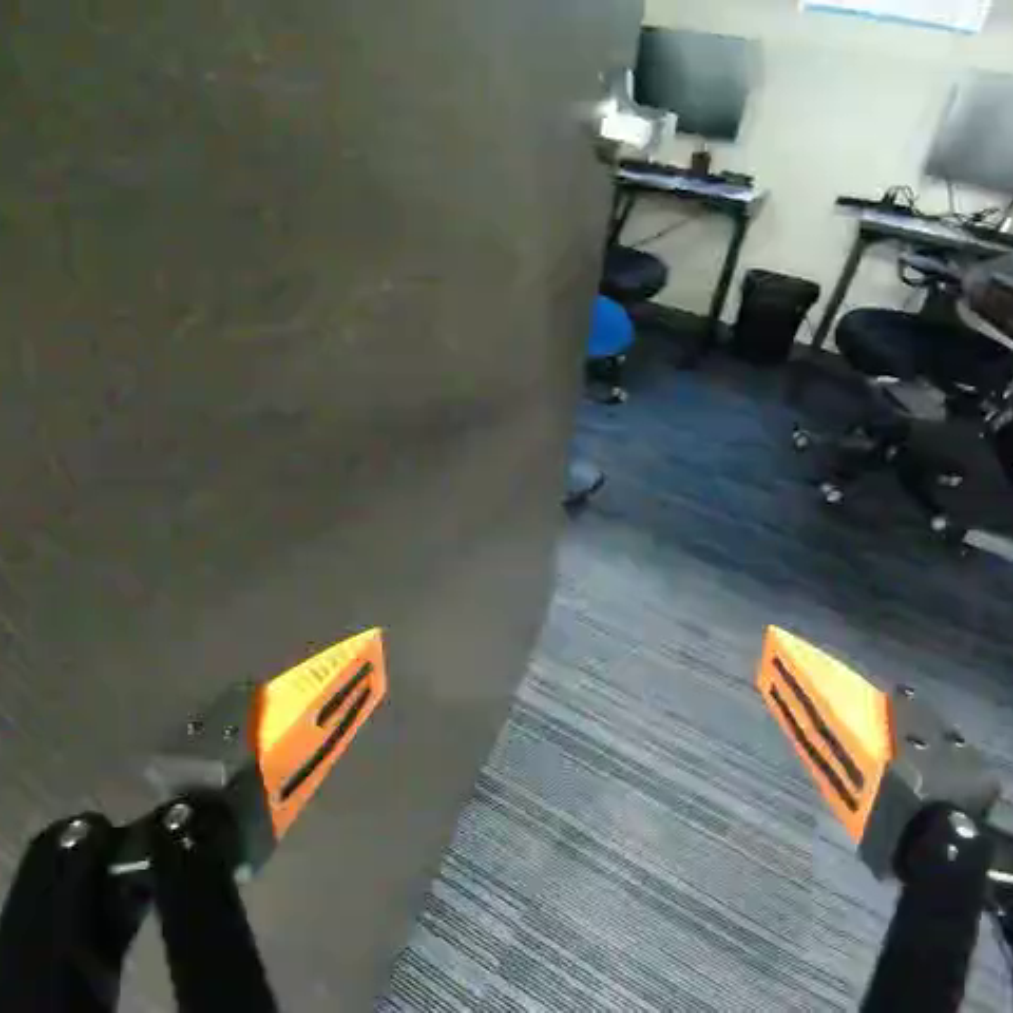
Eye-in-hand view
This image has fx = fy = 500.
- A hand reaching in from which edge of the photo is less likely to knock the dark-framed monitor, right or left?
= left
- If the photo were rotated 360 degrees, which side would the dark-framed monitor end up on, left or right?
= right
